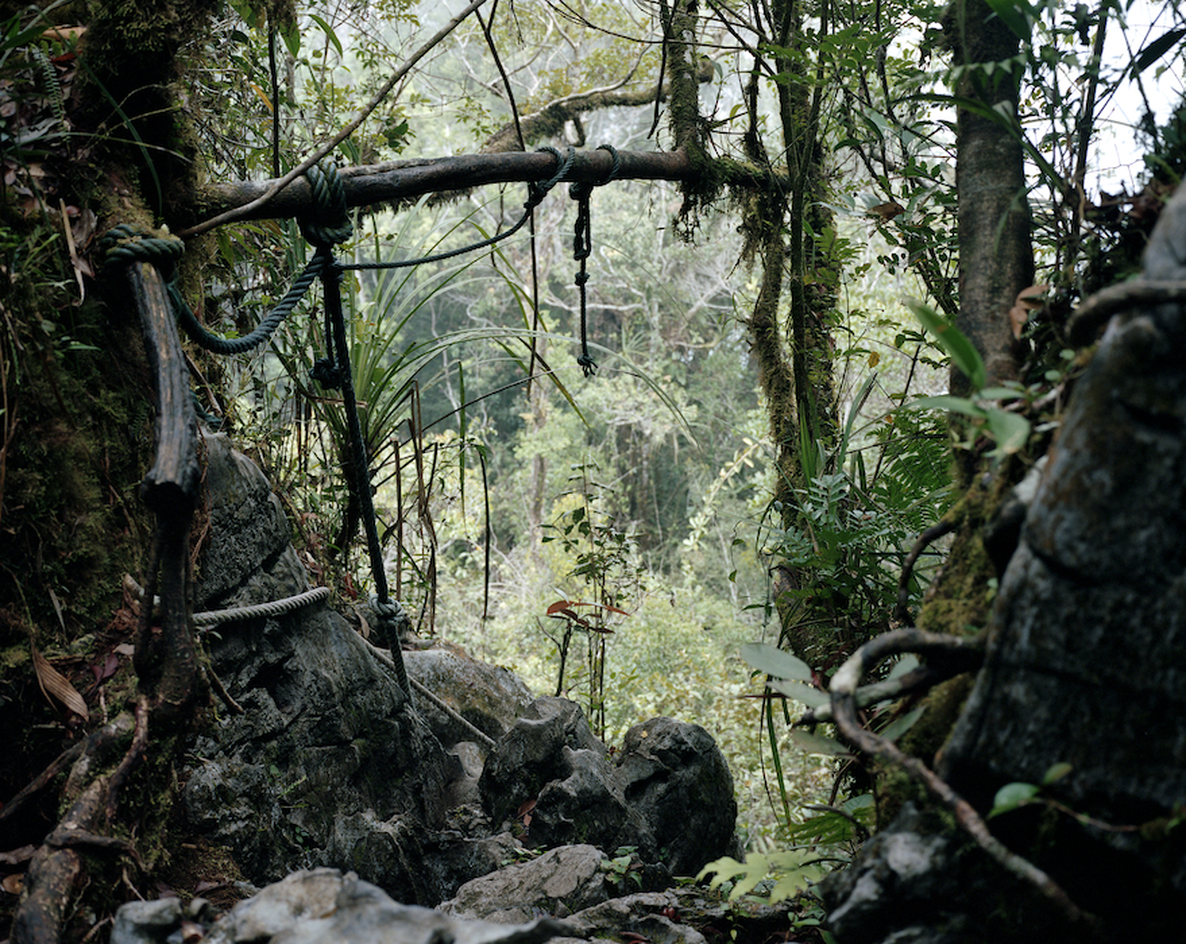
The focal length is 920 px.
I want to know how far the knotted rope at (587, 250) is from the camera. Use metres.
2.67
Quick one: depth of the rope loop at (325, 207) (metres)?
2.01
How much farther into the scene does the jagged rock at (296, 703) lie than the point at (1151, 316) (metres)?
1.09
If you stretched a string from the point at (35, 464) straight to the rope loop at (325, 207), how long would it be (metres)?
0.79
